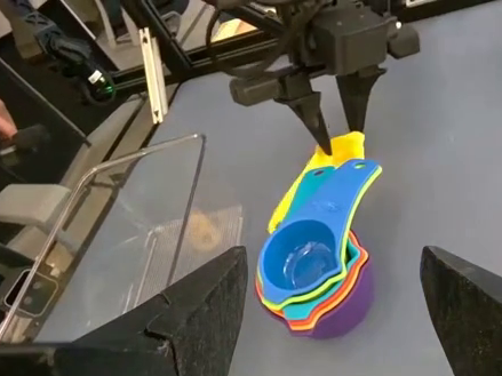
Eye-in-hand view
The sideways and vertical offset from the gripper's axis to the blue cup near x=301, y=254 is 1.5 cm to the left and 7.8 cm down.
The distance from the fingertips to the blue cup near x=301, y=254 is 17.2 cm.
